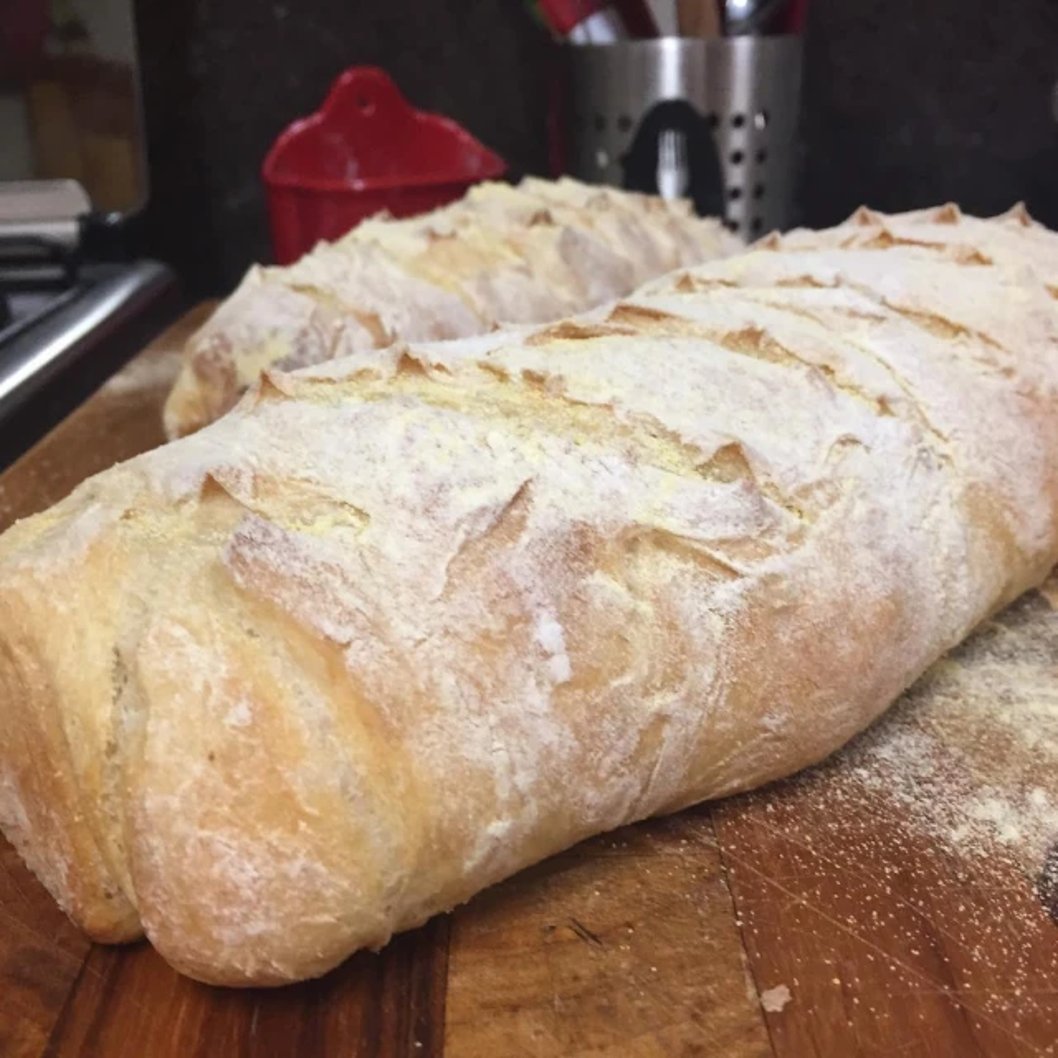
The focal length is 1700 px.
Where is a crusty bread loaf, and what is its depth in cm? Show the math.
Position in the image: (437, 281)
Edge pixels: (184, 356), (714, 222)
Apparent span = √((714 − 184)² + (356 − 222)²) = 547 px
Real span ≈ 25.0 cm
Depth = focal length × real span ÷ apparent span = 1700 × 25.0 ÷ 547 = 77.7 cm
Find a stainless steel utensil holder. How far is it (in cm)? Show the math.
Position in the image: (716, 95)
Edge pixels: (567, 83), (795, 138)
Apparent span = √((795 − 567)² + (138 − 83)²) = 235 px
Real span ≈ 12.3 cm
Depth = focal length × real span ÷ apparent span = 1700 × 12.3 ÷ 235 = 89.0 cm
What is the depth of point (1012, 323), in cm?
64.6
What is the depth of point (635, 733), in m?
0.541
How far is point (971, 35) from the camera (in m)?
0.924
